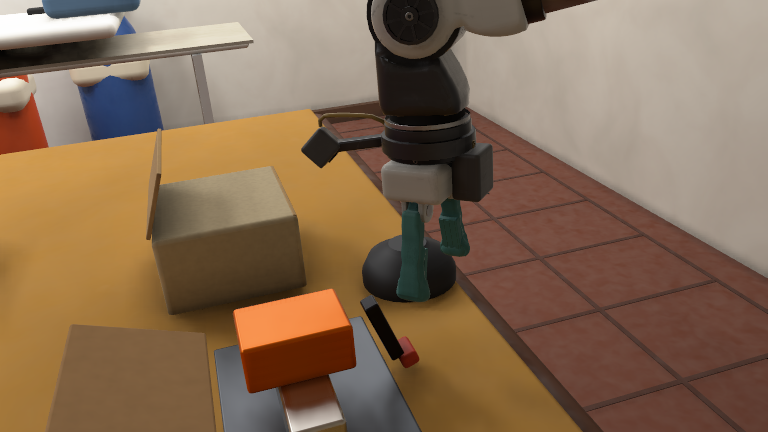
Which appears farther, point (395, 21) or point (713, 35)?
point (713, 35)

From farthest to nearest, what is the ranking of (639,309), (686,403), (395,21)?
1. (639,309)
2. (686,403)
3. (395,21)

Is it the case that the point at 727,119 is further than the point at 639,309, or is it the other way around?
the point at 727,119

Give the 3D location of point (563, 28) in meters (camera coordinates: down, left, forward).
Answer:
(-0.841, -0.805, 2.922)

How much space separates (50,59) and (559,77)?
211.2 cm

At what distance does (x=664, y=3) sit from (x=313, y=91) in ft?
7.093

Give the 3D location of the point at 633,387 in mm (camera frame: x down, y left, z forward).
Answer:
(437, -636, 1659)

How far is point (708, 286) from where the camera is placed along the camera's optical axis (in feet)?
6.755

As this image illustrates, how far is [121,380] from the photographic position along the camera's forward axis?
19.9cm

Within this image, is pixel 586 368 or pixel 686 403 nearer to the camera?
pixel 686 403

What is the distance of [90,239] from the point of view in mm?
758

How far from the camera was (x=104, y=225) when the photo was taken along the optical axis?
792mm

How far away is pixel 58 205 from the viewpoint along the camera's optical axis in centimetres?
86.3

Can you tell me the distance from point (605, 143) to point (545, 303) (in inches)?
41.05

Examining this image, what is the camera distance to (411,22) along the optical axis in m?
0.417

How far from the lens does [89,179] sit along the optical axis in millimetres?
947

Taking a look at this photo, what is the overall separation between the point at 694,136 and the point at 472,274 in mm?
915

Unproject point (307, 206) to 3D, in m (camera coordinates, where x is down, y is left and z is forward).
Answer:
(-0.012, 0.094, 0.802)

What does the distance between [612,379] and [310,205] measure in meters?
1.204

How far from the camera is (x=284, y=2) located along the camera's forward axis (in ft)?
12.081

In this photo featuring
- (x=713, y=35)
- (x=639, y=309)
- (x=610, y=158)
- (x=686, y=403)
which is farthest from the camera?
(x=610, y=158)

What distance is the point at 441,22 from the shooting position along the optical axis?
1.366 feet

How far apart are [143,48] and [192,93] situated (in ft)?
5.163
